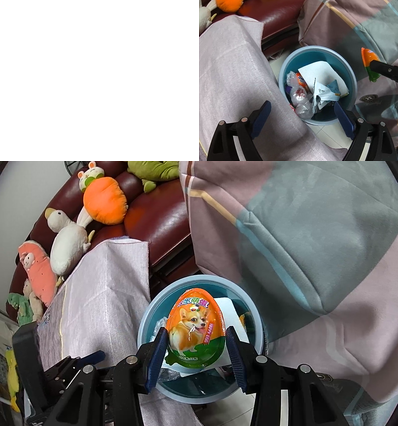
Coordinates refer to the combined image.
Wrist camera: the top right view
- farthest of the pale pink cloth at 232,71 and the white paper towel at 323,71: the white paper towel
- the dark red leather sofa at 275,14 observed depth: 34.7 centimetres
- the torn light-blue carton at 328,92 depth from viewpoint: 18.1 centimetres
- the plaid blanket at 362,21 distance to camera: 17.1 centimetres
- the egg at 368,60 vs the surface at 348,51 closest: the egg at 368,60
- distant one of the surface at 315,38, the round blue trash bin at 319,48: the surface at 315,38
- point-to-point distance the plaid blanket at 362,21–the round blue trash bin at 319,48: 17.5 centimetres
